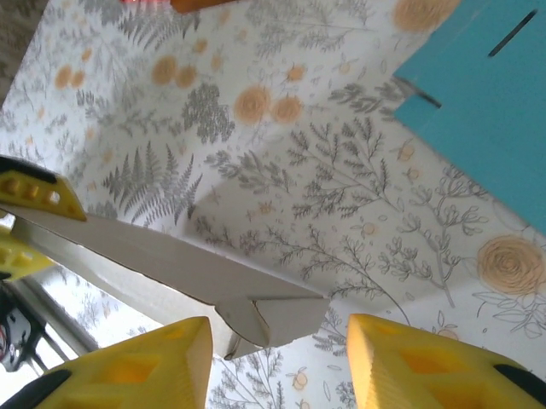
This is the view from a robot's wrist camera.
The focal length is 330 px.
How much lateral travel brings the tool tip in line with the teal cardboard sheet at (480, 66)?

My estimate is 0.147 m to the right.

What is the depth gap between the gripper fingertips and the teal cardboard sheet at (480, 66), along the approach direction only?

The teal cardboard sheet at (480, 66): 0.184 m.

